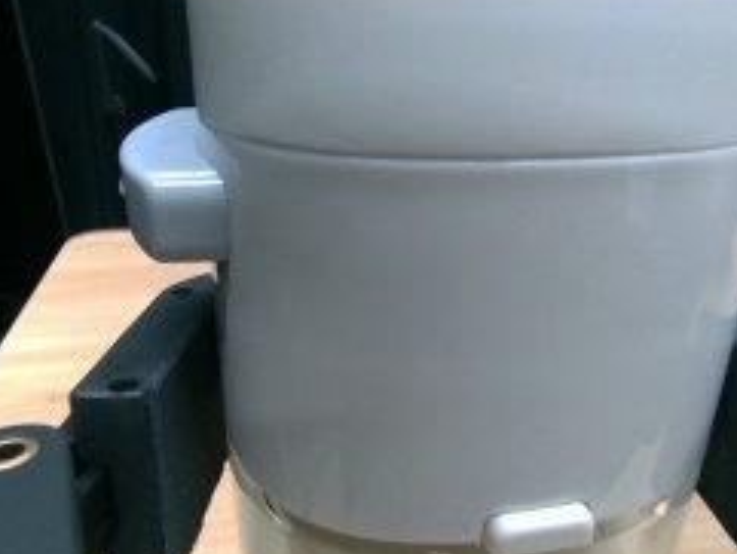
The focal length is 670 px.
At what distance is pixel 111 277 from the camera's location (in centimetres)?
48.0

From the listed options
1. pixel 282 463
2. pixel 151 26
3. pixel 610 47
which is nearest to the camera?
pixel 610 47

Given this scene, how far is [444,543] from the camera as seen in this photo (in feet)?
0.224

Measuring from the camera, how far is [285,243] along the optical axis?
62mm

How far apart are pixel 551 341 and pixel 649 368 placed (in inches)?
0.49

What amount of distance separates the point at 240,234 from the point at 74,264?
48.1 cm

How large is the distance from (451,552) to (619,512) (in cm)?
1.9

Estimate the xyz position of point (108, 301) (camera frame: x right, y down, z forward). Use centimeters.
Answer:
(-17.4, 1.6, 44.6)

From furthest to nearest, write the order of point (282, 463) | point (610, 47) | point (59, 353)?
point (59, 353) > point (282, 463) > point (610, 47)

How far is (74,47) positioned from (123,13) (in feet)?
1.486

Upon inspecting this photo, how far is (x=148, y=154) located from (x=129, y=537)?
42mm

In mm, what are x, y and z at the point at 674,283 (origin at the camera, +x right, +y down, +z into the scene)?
(29, 1, 63)

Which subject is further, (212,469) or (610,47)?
(212,469)

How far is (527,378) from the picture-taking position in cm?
6.2

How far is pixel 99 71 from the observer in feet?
4.146

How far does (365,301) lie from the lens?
0.198ft

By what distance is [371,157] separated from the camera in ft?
0.182

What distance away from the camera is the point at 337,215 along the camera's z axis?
58 millimetres

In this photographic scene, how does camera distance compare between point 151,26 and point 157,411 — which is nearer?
point 157,411

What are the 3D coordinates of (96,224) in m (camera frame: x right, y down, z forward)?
(-0.546, -0.104, 1.338)

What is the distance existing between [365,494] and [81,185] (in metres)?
1.328

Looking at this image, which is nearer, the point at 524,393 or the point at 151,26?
the point at 524,393

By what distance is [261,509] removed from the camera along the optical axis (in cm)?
7.9
